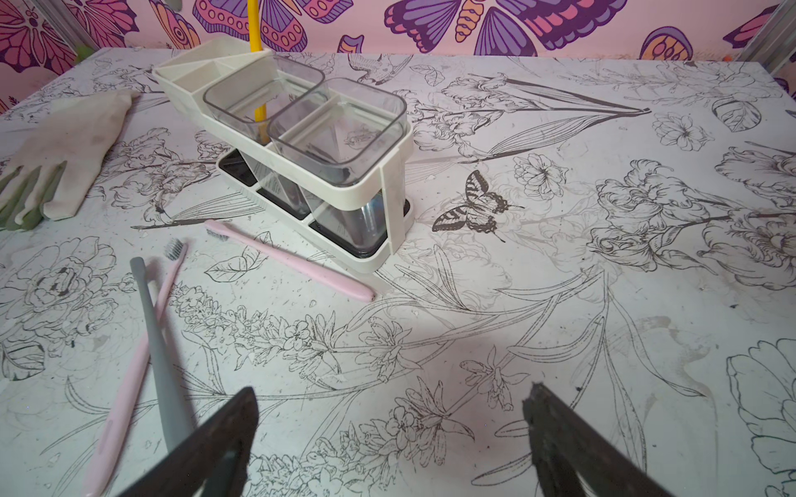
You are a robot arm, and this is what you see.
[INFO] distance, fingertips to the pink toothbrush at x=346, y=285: 150 mm
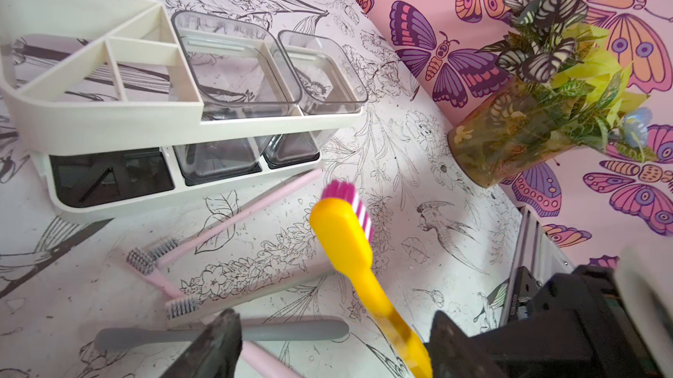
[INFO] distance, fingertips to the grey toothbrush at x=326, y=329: 157 mm
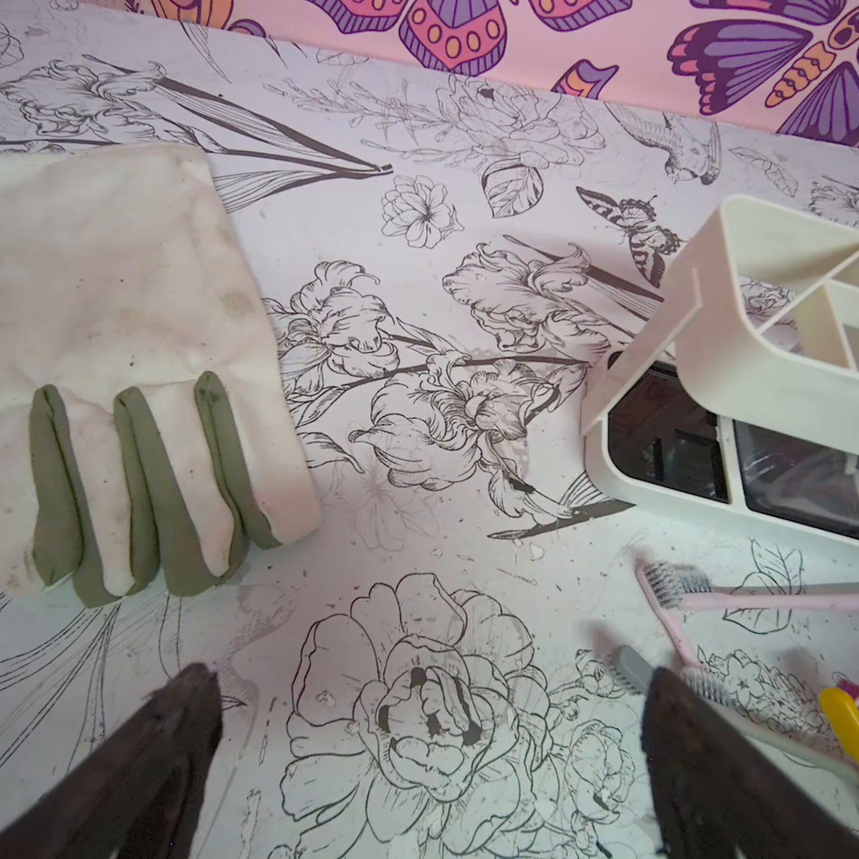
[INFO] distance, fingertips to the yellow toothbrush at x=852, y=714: 215 mm
